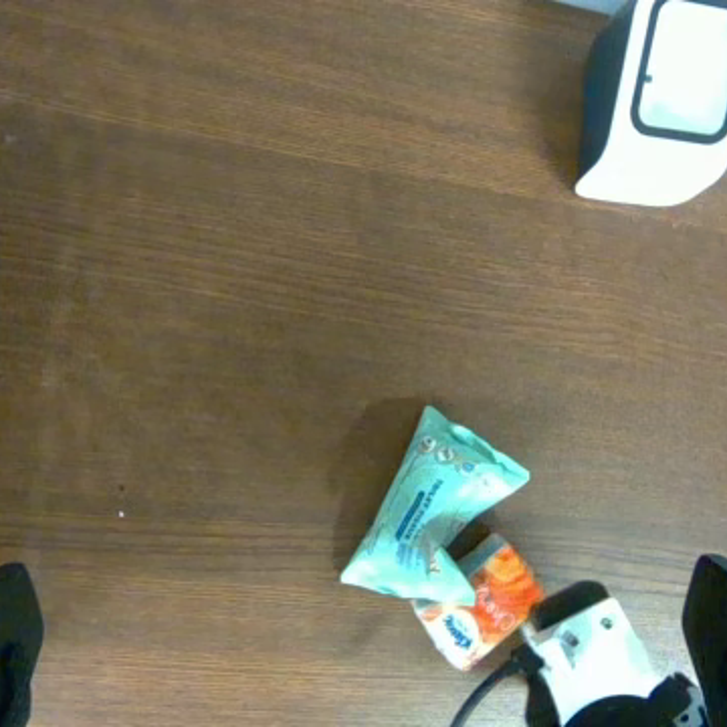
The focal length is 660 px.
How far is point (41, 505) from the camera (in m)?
0.400
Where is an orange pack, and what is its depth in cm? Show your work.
Position in the image: (467, 627)
Opposite edges: (434, 641), (524, 563)
Span in the image = sqrt((524 - 434)^2 + (641 - 563)^2) = 119 px
Physical span: about 7.7 cm
Distance = focal length * physical span / span in the image = 660 * 7.7 / 119 = 42.7 cm
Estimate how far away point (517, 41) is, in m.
0.472
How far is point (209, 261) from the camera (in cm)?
42.6
